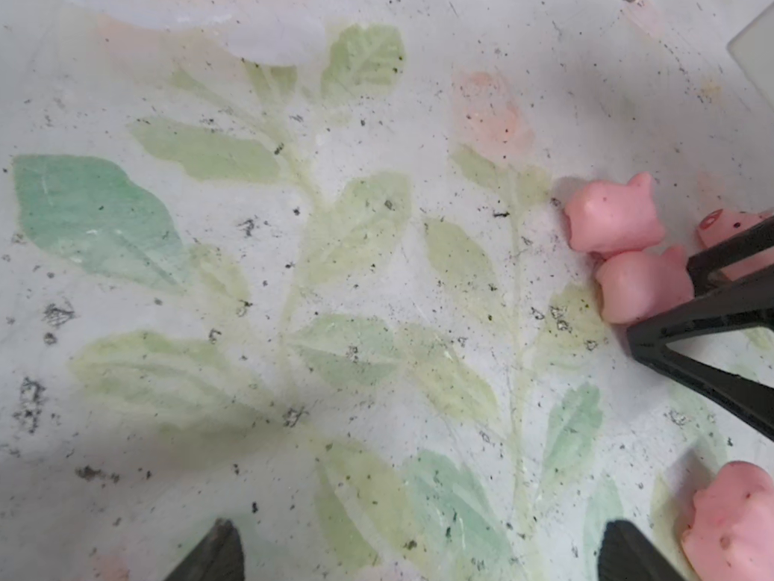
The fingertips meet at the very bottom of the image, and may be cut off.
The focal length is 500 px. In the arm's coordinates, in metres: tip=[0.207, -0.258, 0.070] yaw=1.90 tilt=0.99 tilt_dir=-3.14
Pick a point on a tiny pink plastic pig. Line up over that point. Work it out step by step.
Tiny pink plastic pig: at (740, 535)
Where the gripper would land: (329, 548)
Gap right in the image ≈ 0.144 m
Gap up in the image ≈ 0.001 m
Image right, in the arm's axes = (cos(yaw), sin(yaw)) = (cos(1.90), sin(1.90)) = (-0.323, 0.946)
Image up, in the arm's axes = (-sin(yaw), cos(yaw)) = (-0.946, -0.323)
Move = gap right × image right + gap up × image up = 0.144 × (-0.323, 0.946) + 0.001 × (-0.946, -0.323) = (-0.047, 0.136) m
New position = tip + move = (0.207, -0.258) + (-0.047, 0.136) = (0.160, -0.122) m
Distance to move = √((-0.047)² + 0.136²) = 0.144 m
Already lined up (within 0.02 m)? 0.144 ≥ 0.02, so no
